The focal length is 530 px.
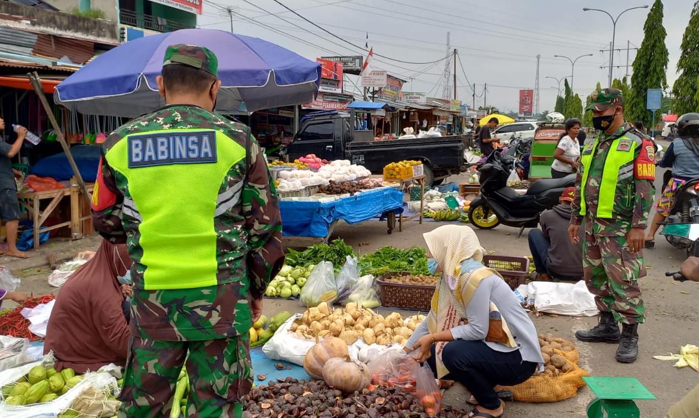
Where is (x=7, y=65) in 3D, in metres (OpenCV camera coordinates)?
(-4.99, -2.10, 7.80)

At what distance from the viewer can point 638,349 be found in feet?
15.5

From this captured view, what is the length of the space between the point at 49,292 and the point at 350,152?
9.23 meters

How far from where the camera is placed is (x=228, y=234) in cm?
218

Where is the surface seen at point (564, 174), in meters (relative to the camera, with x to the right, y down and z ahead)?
(4.19, -0.68, 10.43)

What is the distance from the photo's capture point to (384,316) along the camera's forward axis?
5641 mm

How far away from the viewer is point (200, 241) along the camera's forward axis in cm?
211

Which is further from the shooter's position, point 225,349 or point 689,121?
point 689,121

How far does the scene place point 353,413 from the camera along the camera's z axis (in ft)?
10.8

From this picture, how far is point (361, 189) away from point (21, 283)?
5.08m

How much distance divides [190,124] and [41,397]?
2.33 metres

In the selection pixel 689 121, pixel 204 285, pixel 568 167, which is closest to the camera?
pixel 204 285

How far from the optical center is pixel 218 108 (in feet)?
29.4

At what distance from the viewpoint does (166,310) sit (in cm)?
213

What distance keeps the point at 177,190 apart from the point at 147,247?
27cm

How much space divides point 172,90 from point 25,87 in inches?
281

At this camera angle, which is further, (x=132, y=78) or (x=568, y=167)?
(x=568, y=167)

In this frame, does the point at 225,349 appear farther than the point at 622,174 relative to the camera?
No

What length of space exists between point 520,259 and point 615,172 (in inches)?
76.6

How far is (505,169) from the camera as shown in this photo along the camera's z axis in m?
9.55

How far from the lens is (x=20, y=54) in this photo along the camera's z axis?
955 centimetres

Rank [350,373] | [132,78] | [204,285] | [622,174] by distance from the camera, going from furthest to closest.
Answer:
[132,78]
[622,174]
[350,373]
[204,285]

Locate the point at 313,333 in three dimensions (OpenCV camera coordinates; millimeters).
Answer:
(-312, 1067, 4586)
